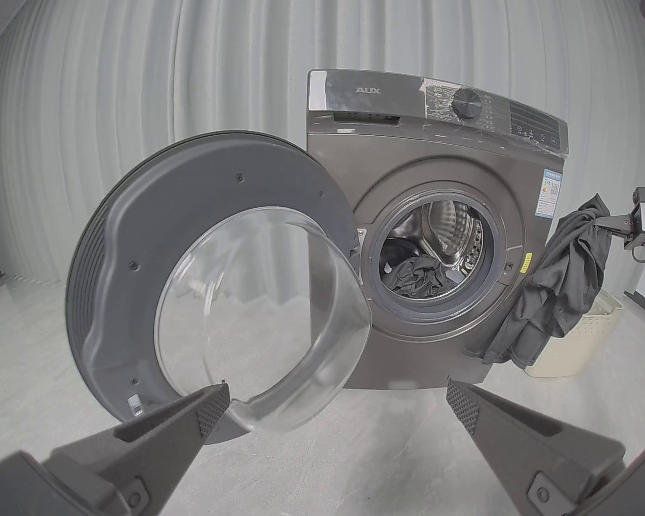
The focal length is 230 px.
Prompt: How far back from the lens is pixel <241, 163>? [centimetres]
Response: The camera is 21.5 centimetres from pixel <241, 163>.

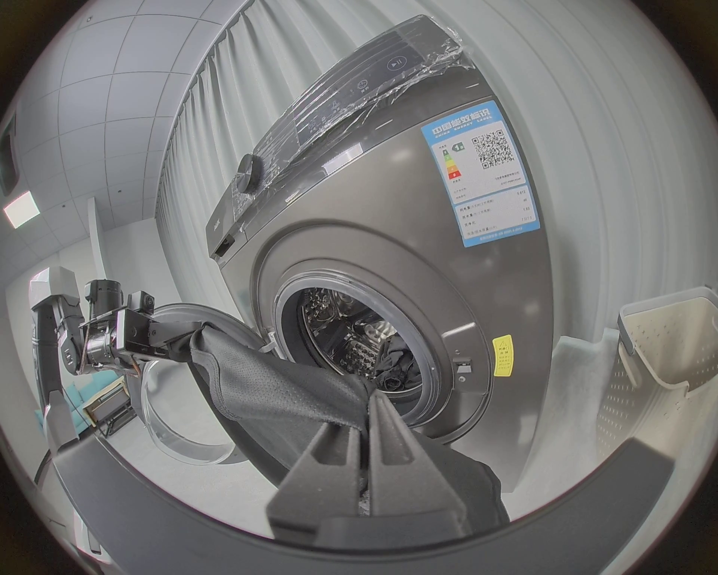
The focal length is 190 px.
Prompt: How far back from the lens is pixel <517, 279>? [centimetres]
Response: The camera is 14.2 centimetres from pixel <517, 279>.

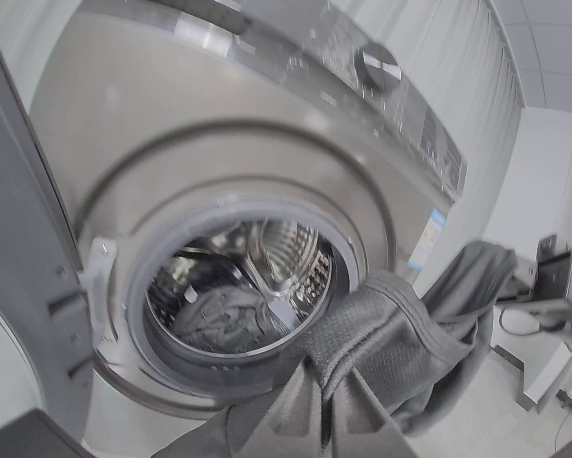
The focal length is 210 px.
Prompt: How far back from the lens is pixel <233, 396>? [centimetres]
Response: The camera is 28.8 centimetres from pixel <233, 396>.

